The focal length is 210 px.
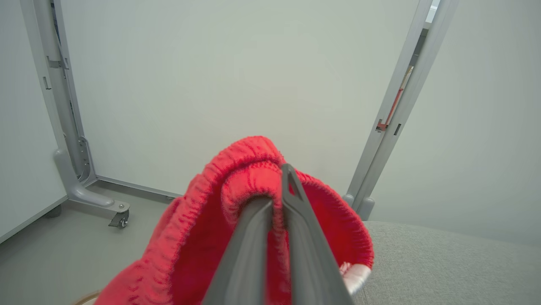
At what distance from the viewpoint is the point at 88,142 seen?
2.474ft

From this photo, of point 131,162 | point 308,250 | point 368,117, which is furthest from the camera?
point 131,162

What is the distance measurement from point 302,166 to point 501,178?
60.8 cm

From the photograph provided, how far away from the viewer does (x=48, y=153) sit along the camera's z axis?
60.2 centimetres

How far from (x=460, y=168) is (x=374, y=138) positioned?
0.281 meters

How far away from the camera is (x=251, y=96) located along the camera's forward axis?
60.1cm

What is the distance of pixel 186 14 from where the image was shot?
20.57 inches

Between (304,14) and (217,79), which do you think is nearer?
(304,14)

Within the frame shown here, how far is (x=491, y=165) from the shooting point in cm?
58.8

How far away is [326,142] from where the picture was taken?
63.1 centimetres

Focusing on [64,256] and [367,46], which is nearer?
[367,46]

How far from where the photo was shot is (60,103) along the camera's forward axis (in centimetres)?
63.5

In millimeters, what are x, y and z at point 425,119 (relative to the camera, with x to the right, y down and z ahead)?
(428, -135, 562)

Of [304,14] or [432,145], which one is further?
[432,145]

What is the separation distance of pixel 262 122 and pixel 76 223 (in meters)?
0.744

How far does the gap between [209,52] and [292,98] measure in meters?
0.258

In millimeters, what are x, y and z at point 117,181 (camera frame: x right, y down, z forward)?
(-614, 54, 817)

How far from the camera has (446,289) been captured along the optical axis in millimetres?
282

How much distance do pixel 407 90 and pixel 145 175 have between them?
905 mm

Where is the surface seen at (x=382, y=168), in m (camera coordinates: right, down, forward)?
(0.347, 0.001, 0.643)

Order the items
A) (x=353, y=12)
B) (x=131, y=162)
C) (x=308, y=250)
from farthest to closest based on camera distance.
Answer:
(x=131, y=162) > (x=353, y=12) > (x=308, y=250)

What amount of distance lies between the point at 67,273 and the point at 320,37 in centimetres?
93.4

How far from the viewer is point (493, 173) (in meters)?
0.596
